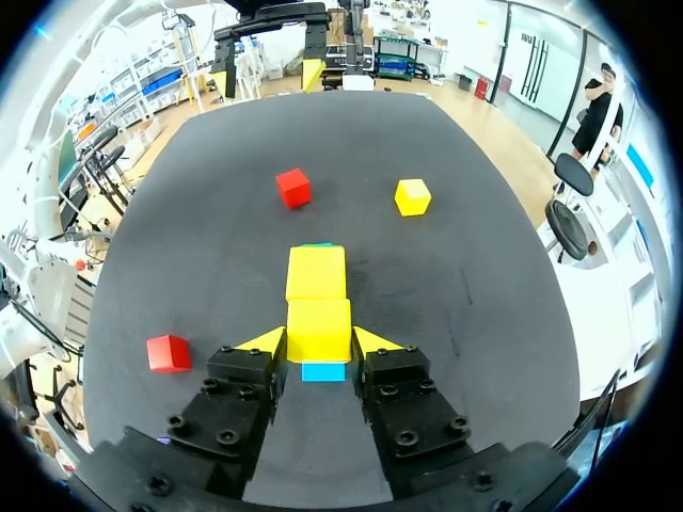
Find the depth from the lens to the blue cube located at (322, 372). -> 14.1 centimetres
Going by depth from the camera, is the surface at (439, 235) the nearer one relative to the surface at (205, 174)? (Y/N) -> Y
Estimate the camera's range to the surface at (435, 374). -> 15.7 centimetres
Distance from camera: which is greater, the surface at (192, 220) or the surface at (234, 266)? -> The surface at (192, 220)
